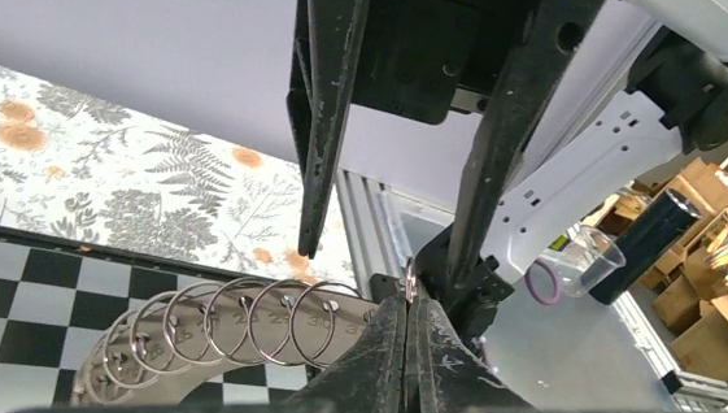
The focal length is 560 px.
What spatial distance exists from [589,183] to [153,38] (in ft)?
1.65

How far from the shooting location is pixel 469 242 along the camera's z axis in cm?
16.2

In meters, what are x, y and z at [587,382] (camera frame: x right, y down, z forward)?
(0.293, 0.231, 0.692)

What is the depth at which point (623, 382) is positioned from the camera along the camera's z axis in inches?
28.86

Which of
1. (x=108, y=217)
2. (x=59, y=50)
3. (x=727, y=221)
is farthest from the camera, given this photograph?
(x=727, y=221)

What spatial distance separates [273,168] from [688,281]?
10.082 feet

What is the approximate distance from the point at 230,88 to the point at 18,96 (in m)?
0.22

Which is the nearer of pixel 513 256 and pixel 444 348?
pixel 444 348

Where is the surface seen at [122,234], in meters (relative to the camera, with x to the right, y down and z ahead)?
(-0.217, 0.026, 0.529)

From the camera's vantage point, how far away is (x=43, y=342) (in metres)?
0.39

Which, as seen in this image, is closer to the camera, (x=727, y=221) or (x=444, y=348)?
(x=444, y=348)

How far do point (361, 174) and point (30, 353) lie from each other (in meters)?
0.52

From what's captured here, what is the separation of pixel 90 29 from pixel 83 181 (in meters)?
0.19

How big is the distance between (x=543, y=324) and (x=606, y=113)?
37.3 centimetres

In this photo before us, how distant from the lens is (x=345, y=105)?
0.16 m

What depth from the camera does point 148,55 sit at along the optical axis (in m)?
0.68

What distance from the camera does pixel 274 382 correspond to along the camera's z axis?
0.45 m

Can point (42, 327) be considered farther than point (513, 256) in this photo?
No

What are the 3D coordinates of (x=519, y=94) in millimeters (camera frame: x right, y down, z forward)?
(45, -32, 160)

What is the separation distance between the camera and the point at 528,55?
159mm

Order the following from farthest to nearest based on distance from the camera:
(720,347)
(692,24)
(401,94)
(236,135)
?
1. (720,347)
2. (236,135)
3. (692,24)
4. (401,94)

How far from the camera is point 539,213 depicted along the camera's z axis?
48.1 cm

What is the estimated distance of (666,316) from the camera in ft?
9.94
